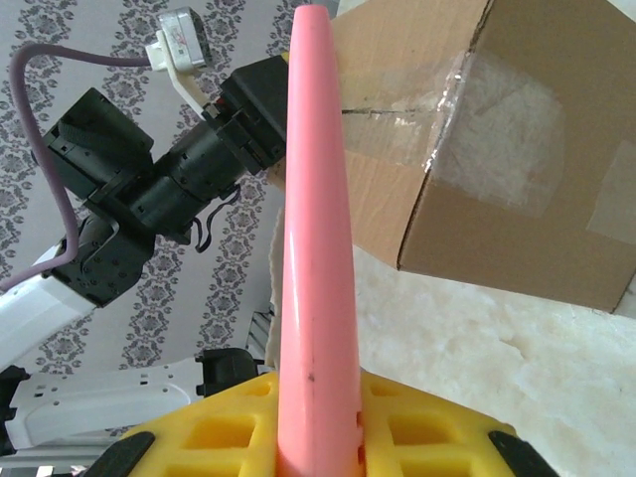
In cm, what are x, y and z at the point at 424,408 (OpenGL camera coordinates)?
(2.0, -3.1, -7.3)

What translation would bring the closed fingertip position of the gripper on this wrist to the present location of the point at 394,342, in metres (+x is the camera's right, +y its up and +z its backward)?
(0.078, -0.068, -0.313)

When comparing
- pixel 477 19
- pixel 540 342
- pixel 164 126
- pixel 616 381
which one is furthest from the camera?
pixel 164 126

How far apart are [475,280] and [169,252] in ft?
2.252

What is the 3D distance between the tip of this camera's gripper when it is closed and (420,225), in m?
0.086

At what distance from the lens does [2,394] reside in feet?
1.318

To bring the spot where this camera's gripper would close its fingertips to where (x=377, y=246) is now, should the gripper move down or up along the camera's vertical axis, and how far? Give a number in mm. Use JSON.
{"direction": "up", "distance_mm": 33}

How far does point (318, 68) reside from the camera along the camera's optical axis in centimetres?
8.2

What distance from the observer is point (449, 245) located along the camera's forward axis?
0.166 meters

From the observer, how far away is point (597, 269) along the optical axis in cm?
21.1

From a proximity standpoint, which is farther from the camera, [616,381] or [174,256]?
[174,256]

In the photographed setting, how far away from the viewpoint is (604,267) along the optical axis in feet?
0.698

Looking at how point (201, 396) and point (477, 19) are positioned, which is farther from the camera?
point (201, 396)

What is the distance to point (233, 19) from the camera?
77.6 cm

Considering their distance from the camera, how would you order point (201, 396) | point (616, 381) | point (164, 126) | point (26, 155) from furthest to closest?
point (164, 126) > point (26, 155) > point (201, 396) > point (616, 381)

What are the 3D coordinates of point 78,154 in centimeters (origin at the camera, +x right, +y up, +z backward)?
(-17.9, 6.6, -28.9)

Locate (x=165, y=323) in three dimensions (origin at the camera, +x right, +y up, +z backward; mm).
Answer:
(-302, -159, -769)

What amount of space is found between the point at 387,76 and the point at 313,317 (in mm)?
171

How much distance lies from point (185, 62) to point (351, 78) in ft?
0.445

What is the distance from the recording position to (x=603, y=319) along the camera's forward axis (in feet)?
0.772

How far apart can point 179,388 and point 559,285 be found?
0.403 m

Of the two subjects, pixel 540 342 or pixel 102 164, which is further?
pixel 102 164

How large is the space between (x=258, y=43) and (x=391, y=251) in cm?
77.7

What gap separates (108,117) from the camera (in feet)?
0.954

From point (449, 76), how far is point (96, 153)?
258 mm

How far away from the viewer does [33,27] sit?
0.644 metres

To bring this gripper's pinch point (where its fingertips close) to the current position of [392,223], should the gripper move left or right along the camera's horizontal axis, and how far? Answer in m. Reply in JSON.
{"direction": "right", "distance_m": 0.031}
